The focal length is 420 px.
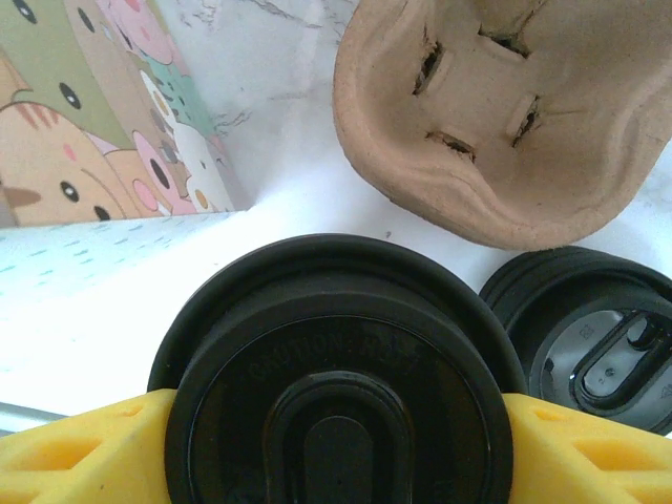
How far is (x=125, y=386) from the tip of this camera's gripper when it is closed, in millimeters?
171

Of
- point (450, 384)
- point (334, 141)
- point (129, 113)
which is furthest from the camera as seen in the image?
point (334, 141)

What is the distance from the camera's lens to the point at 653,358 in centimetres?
16.3

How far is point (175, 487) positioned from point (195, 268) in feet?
0.47

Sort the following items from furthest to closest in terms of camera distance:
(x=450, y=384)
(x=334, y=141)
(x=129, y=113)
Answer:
(x=334, y=141), (x=129, y=113), (x=450, y=384)

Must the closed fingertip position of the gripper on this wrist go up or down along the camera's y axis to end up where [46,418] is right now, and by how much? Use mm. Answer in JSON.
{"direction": "down", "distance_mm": 53}

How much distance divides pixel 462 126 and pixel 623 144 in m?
0.05

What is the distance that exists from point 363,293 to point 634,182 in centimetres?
10.0

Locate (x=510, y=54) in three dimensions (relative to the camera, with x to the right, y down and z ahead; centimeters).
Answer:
(6.6, -7.6, 15.6)

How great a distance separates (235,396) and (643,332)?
16.6 cm

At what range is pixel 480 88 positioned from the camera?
0.16 meters

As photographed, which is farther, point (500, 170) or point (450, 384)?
point (500, 170)

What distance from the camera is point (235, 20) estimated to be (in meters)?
0.19

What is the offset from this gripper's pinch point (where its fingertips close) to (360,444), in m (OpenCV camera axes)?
(0.004, -0.002, -0.020)

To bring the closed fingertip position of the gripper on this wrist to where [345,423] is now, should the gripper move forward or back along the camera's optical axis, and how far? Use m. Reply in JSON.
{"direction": "back", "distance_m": 0.020}

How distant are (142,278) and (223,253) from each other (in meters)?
0.04

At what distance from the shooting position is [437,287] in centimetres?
8.9

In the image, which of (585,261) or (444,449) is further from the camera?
(585,261)

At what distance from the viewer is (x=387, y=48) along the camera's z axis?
0.12 metres

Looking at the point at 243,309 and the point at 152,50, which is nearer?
the point at 243,309

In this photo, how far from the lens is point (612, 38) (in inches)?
5.44

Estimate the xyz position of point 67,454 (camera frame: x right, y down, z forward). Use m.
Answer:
(-0.047, 0.035, 0.072)

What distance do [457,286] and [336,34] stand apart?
15.5cm

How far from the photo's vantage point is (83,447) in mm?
70

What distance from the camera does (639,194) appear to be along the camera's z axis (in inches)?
7.87

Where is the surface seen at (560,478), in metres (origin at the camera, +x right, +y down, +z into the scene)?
(0.035, 0.035, 0.065)

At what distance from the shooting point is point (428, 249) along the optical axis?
0.21m
